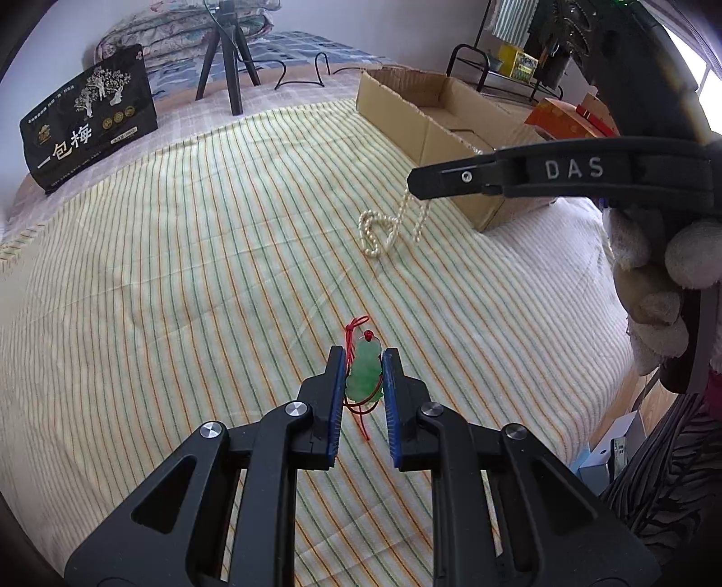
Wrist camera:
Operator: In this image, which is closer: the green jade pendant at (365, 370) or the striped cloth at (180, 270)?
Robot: the green jade pendant
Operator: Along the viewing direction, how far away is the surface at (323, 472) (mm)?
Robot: 123 mm
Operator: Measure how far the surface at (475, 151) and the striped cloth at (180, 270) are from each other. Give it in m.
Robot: 0.246 m
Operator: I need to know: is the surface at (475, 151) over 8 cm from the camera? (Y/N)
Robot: Y
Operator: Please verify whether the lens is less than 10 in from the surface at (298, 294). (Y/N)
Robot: Y
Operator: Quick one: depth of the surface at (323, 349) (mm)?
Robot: 160 mm
